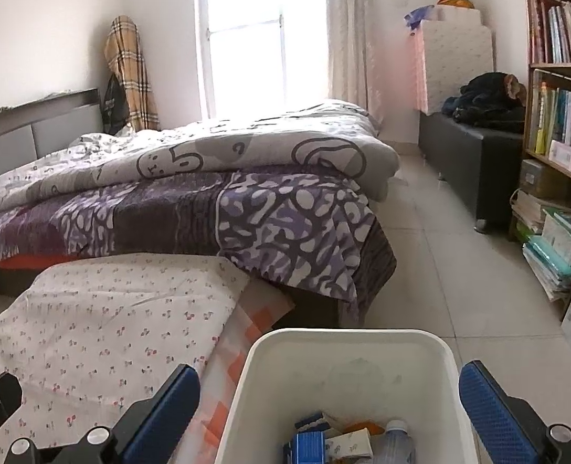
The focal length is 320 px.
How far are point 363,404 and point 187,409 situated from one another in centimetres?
37.0

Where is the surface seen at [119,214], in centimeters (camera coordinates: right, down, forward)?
(-36.7, -4.9, 65.1)

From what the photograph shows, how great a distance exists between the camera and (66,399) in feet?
0.942

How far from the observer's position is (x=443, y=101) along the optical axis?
1.695m

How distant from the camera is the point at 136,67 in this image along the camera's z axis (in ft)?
7.890

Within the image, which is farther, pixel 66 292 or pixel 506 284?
pixel 506 284

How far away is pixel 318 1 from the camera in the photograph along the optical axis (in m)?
2.098

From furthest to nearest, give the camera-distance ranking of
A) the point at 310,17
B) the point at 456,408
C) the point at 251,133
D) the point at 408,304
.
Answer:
the point at 310,17 > the point at 408,304 > the point at 251,133 > the point at 456,408

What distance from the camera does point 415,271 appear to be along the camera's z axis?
0.912m

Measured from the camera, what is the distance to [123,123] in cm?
229.6

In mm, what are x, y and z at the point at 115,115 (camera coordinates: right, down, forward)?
(-1396, -979, 2252)

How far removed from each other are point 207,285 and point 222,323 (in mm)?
92

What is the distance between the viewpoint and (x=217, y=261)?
0.556 m

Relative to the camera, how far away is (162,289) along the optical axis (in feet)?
1.546

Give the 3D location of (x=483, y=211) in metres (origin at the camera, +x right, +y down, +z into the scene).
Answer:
(0.721, -0.096, 1.038)

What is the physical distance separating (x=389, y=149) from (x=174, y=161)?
1.636 ft

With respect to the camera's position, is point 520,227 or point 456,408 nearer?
point 456,408

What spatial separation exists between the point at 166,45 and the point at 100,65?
612 mm

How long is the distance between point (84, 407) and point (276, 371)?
0.244 metres

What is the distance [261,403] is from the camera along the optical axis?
13.07 inches

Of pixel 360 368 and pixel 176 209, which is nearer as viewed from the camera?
pixel 360 368

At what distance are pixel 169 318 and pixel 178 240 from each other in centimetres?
23.7

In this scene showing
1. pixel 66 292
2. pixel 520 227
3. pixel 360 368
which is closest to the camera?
pixel 360 368
